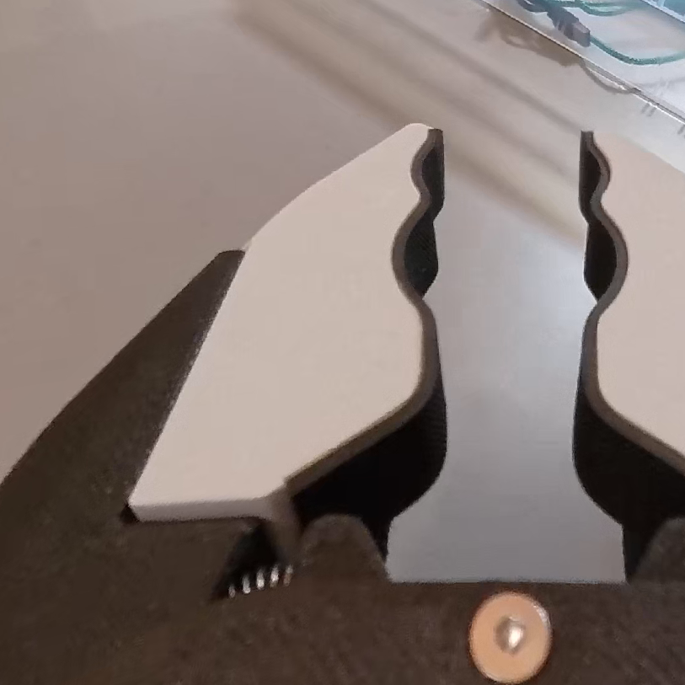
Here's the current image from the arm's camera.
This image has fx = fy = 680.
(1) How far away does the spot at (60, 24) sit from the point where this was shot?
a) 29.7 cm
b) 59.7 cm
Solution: a
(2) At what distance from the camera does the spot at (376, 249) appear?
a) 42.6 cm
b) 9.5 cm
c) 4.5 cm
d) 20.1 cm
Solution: b
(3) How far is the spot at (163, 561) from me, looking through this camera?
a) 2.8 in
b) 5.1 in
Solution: a
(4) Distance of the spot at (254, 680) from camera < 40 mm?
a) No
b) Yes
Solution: a
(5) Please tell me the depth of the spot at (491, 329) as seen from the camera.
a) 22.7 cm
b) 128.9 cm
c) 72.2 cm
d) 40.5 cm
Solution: a
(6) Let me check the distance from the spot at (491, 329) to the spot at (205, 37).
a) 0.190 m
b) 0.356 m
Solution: a
